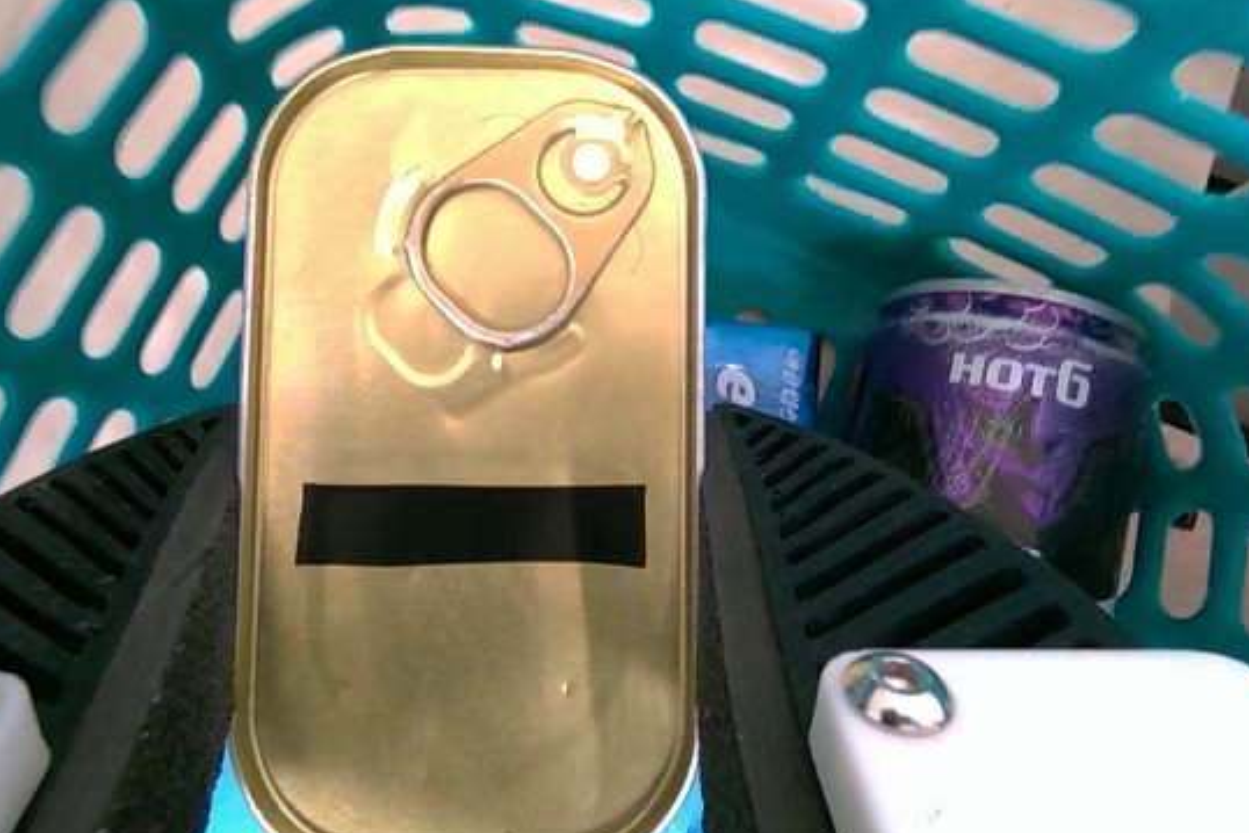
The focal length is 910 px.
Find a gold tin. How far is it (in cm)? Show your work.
Position in the image: (470, 713)
Endpoints: (243, 460), (698, 469)
Apparent size = sqrt((698 - 243)**2 + (469 - 460)**2) = 455 px
Real size ~ 5.7 cm
Depth = focal length * real size / apparent size = 910 * 5.7 / 455 = 11.4 cm
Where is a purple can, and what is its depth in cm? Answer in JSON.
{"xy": [1004, 411], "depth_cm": 16.9}
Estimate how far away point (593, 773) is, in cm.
11.1
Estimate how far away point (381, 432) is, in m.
0.115
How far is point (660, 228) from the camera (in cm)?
11.8
